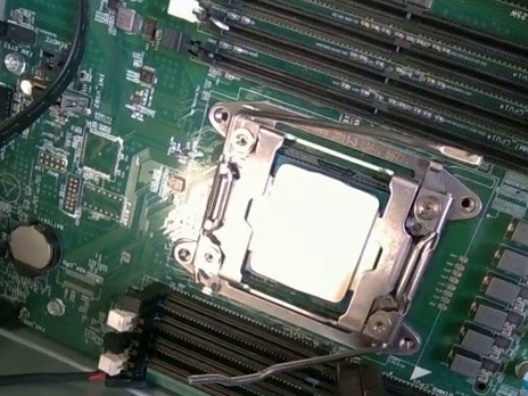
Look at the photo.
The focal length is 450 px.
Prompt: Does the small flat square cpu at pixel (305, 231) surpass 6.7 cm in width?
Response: No.

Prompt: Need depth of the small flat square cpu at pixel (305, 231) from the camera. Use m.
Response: 0.160

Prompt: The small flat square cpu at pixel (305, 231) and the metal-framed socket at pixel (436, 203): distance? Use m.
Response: 0.046

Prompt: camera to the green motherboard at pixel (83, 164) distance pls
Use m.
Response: 0.179

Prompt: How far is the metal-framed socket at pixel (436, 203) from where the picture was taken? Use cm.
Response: 15.1

